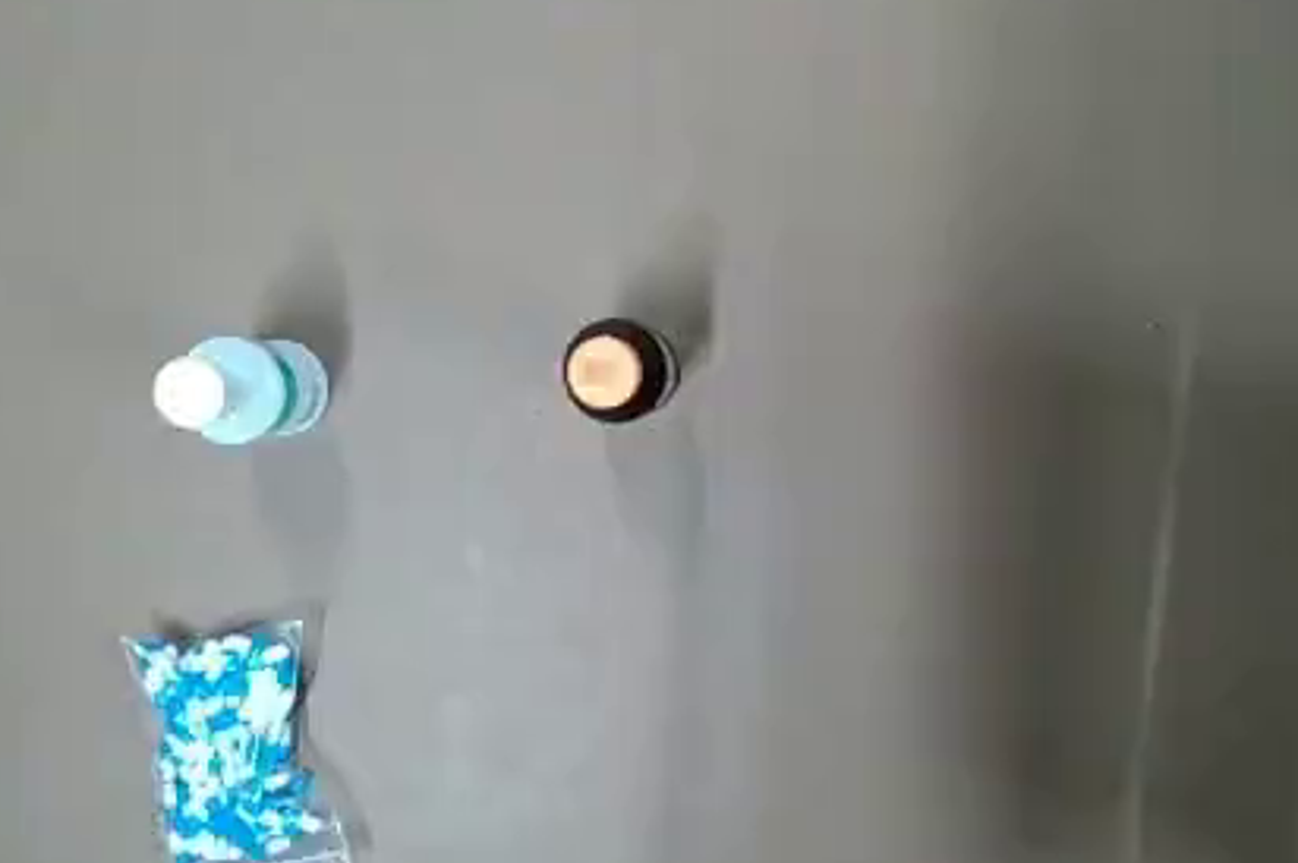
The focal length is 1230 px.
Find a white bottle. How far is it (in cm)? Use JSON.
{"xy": [234, 388], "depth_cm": 50.9}
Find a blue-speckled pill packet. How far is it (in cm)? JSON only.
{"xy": [247, 823], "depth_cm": 61.3}
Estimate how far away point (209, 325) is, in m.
0.59
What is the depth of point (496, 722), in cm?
61.3
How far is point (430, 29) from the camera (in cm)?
57.0
